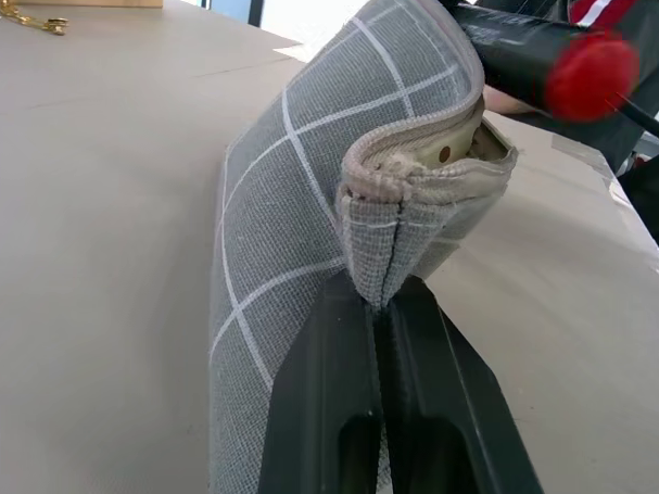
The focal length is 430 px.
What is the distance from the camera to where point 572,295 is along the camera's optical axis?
216 mm

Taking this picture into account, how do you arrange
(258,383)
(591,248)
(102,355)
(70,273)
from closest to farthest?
(258,383), (102,355), (70,273), (591,248)

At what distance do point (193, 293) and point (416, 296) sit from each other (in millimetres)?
95

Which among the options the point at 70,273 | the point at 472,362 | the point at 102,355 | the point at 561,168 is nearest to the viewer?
the point at 472,362

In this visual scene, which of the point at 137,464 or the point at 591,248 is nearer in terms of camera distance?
the point at 137,464

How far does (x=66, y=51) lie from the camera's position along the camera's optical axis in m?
0.330

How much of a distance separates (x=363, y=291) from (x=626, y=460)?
124 millimetres

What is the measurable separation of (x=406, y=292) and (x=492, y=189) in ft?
0.113

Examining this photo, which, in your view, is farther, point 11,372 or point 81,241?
point 81,241

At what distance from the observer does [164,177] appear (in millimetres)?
208

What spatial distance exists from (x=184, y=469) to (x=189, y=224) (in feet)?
0.350

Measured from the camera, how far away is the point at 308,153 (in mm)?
124

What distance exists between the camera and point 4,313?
4.89 inches

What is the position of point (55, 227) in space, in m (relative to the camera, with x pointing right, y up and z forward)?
(-0.103, 0.007, 0.160)

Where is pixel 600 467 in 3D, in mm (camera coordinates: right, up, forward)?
(84, -69, 132)

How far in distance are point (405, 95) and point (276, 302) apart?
66 millimetres

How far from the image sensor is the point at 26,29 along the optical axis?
34.7cm

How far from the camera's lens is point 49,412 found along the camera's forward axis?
0.103 metres

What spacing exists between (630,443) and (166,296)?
16.4 centimetres

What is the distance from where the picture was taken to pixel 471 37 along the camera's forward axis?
11.0 cm

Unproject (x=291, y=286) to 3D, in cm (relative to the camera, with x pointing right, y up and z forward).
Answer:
(-0.9, -1.0, 10.3)

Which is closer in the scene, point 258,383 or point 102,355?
point 258,383

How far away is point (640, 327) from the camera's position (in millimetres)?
206
